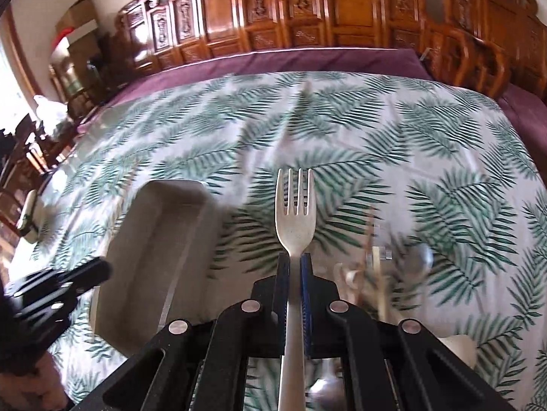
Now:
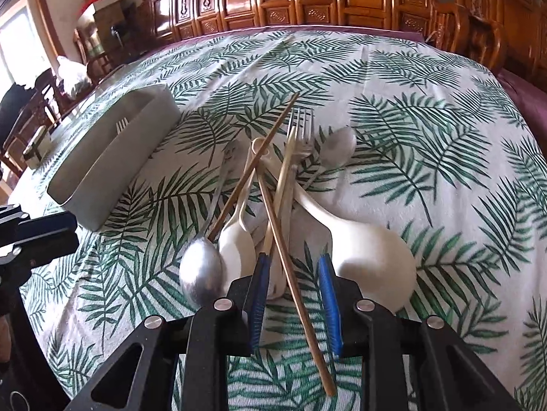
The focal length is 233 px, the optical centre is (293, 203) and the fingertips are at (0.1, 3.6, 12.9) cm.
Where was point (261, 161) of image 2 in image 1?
[362, 294]
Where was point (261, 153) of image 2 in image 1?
[361, 287]
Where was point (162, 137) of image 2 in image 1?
[214, 247]
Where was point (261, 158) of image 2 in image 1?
[361, 292]
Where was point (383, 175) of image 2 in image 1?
[450, 280]
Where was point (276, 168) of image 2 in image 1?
[373, 297]
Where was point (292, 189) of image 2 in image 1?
[391, 315]
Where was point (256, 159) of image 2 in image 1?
[358, 294]
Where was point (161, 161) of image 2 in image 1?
[231, 285]
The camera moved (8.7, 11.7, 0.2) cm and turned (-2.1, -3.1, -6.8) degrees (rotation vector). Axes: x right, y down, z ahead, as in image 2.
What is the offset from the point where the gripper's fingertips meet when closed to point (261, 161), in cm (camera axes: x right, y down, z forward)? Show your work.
In image 1: (362, 294)
Lens distortion: too large to triangulate
Depth ≈ 18.6 cm
Right of the camera ≈ -2.6 cm
Down from the camera ≈ -3.5 cm
From the fingertips = (right, down, depth) − fingertips = (-2.6, -3.5, 18.6) − (0.1, 3.6, 12.9) = (-2.7, -7.1, 5.7) cm
Is that point where the fingertips would close? no
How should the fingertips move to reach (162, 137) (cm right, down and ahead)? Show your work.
In image 1: (214, 247)
Lens distortion: too large to triangulate
Depth ≈ 25.7 cm
Right of the camera ≈ -16.9 cm
Down from the camera ≈ -8.6 cm
From the fingertips = (right, down, depth) − fingertips = (-16.9, -8.6, 25.7) − (0.1, 3.6, 12.9) = (-17.0, -12.2, 12.8) cm
Is that point where the fingertips would close? no
